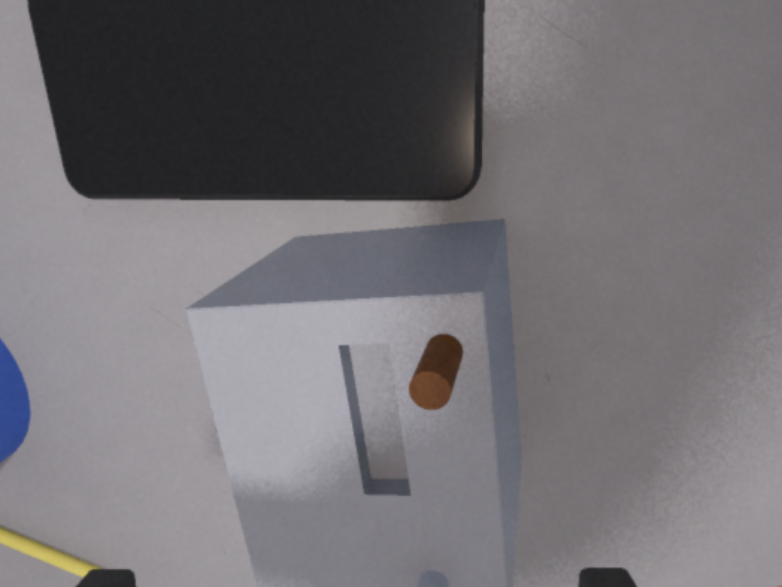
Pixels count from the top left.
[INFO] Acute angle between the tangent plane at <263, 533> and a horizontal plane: 0 degrees
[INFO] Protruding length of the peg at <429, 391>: 2.1 cm
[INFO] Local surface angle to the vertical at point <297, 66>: 90 degrees
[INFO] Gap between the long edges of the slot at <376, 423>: 1.3 cm
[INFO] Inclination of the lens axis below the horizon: 67 degrees
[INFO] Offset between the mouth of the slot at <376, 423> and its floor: 0.8 cm
